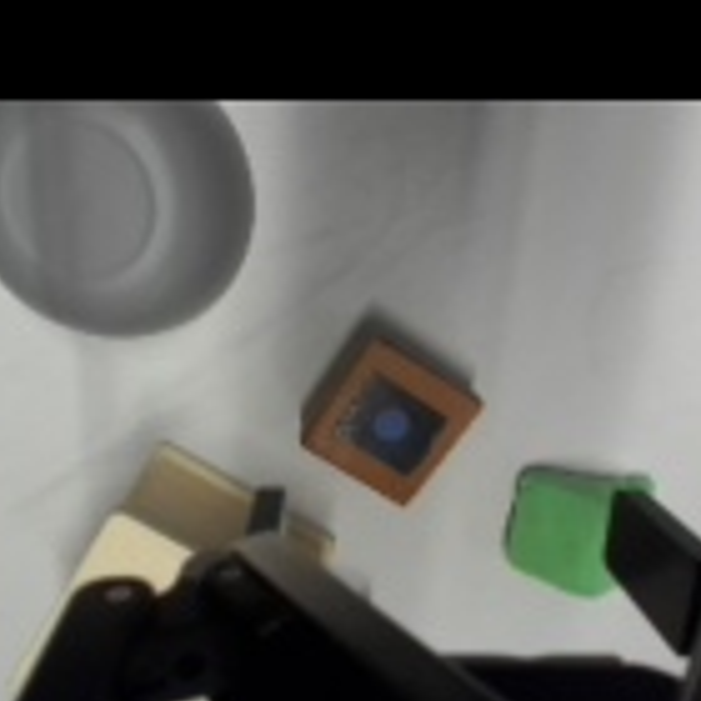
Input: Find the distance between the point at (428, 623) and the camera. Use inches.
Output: Somewhere near 18.7 inches.
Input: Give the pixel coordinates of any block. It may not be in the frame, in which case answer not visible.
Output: (388, 423)
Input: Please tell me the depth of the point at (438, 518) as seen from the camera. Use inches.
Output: Close to 17.9 inches.
